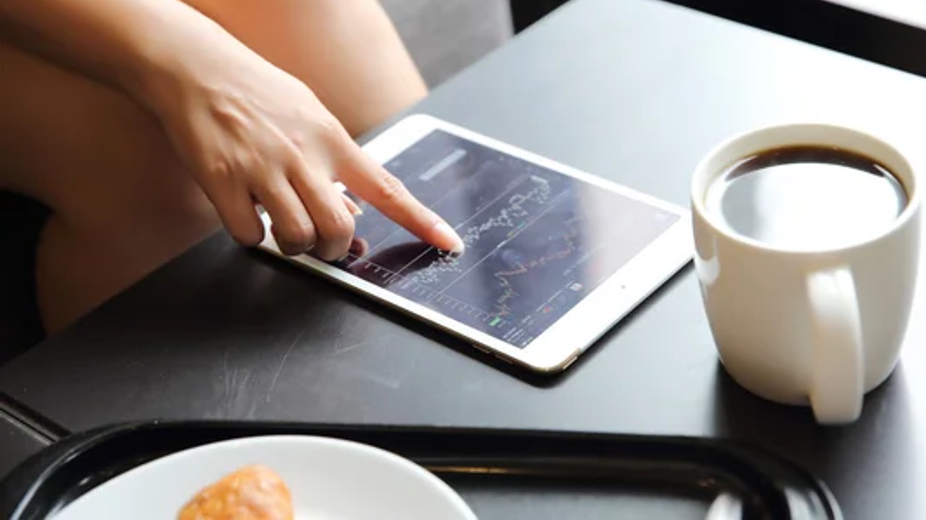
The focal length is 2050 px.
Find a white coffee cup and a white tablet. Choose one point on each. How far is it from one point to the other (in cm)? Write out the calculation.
White coffee cup: at (806, 291), depth ≈ 92.3 cm
White tablet: at (511, 247), depth ≈ 109.1 cm
Difference in the image plane ≈ 13.4 cm
Depth difference = 109.1 - 92.3 = 16.8 cm
Distance = sqrt(difference in the image plane^2 + depth difference^2) = sqrt(13.4^2 + 16.8^2) = 21.5 cm
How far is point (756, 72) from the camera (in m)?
1.193
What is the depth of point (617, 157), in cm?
114.5
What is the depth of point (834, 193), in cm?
97.3
